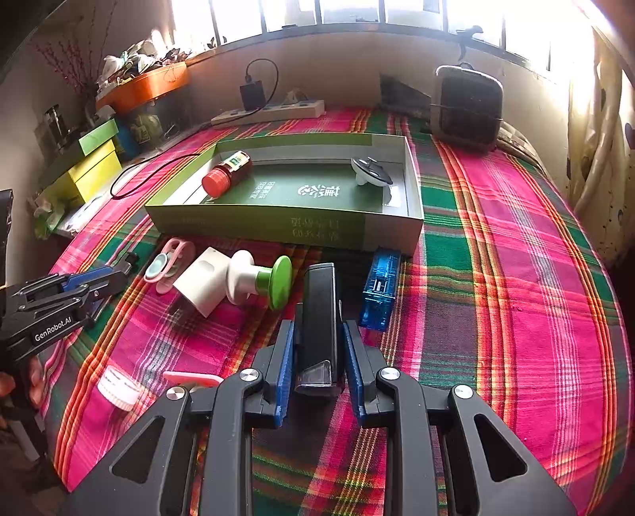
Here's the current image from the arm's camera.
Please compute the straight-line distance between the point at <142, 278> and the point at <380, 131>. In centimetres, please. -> The distance is about 38.4 cm.
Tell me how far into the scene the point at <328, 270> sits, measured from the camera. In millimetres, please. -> It's 128 mm away.
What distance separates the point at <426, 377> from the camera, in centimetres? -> 11.1 cm, roughly.
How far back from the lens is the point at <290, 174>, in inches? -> Close to 10.0 in.
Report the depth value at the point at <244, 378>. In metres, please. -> Roughly 0.075 m from the viewpoint.
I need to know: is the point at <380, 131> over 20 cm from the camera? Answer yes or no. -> yes
